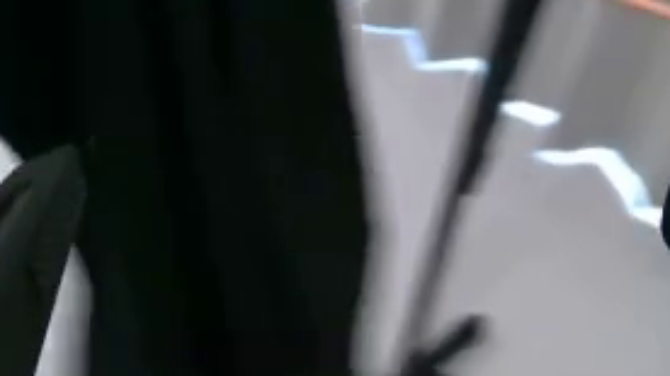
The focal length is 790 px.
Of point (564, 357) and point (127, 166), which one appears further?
point (564, 357)

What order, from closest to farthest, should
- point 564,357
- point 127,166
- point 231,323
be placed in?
point 127,166 < point 231,323 < point 564,357

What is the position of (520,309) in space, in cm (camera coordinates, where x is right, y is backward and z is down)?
(31.1, -134.4, 20.4)

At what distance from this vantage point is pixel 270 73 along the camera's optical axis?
1.131 feet

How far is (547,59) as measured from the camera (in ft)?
4.859

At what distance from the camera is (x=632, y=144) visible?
1.409 metres

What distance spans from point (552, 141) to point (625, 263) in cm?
27.5

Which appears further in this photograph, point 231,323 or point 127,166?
point 231,323

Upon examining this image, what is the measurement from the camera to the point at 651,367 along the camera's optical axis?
129.6cm

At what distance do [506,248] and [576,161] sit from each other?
0.252 m

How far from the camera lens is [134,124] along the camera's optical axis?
1.126 ft

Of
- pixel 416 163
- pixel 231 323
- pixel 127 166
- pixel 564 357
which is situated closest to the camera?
pixel 127 166

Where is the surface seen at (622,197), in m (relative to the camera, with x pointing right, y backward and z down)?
(0.535, -1.489, 0.017)

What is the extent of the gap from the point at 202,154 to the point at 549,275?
1136 mm

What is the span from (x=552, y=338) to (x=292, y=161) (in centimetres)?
104.0

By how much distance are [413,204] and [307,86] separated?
1.145 metres

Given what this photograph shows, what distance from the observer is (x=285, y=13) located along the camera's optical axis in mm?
331

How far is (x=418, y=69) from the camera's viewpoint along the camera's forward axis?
5.666 feet

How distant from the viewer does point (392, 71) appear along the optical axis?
1.745m

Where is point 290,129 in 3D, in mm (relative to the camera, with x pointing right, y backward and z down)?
(-21, -368, -27)

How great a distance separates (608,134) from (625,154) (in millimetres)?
46

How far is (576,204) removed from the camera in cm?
151.2
